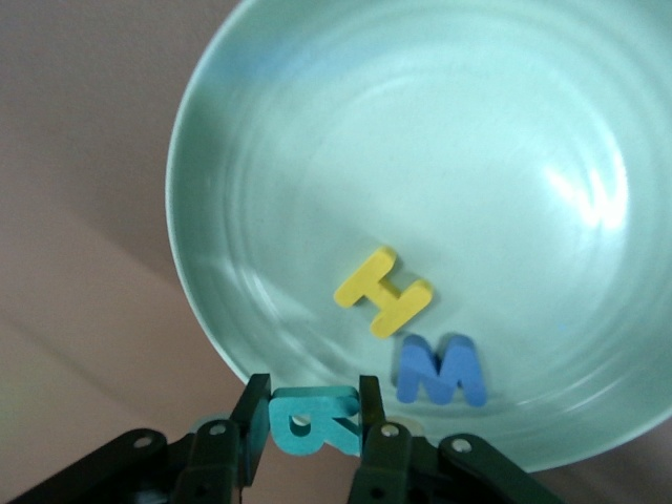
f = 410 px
(1) How far is the teal letter at column 313, row 420 from me, looking through this camera? Use inches. Round it.
Solution: 6 inches.
(2) Does pixel column 210, row 139 lie farther from the camera than pixel column 410, row 456? Write 1 for yes and 0 for no.
Solution: 1
(3) How far away does pixel column 557, row 116 sit from the point where this was shot? Use inches. Round it.
Solution: 5 inches.
